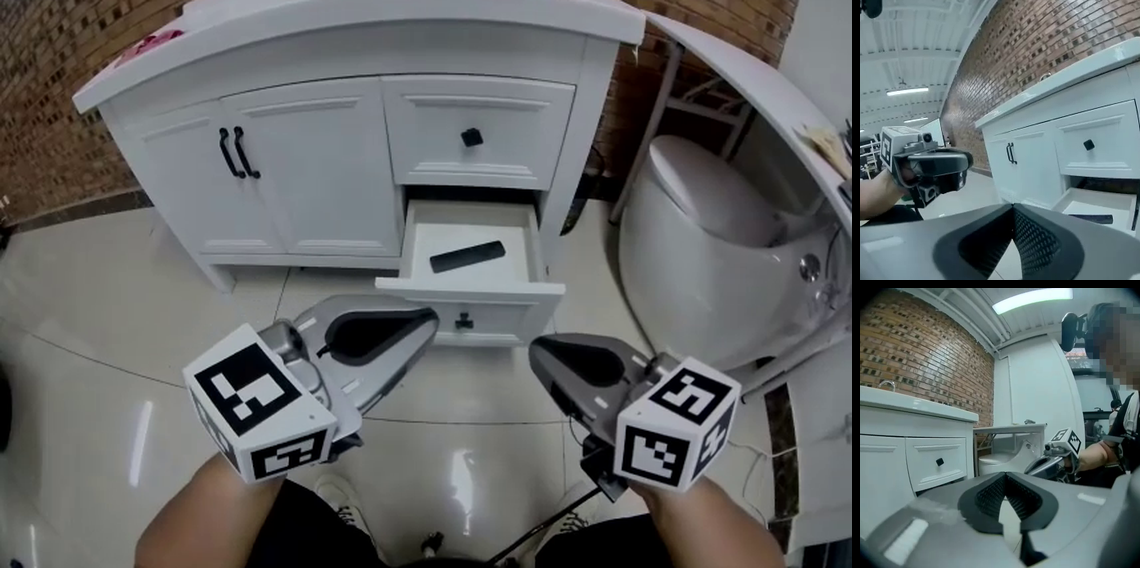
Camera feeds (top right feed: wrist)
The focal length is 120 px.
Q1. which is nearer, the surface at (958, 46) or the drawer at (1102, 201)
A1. The drawer at (1102, 201)

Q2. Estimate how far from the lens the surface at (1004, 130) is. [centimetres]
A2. 71.6 cm

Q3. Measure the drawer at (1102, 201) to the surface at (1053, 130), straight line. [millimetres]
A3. 330 mm

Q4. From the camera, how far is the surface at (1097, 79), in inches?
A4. 10.8 in

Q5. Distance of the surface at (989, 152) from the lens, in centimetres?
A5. 95.1 cm

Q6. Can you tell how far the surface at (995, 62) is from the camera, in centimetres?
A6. 144.2 cm

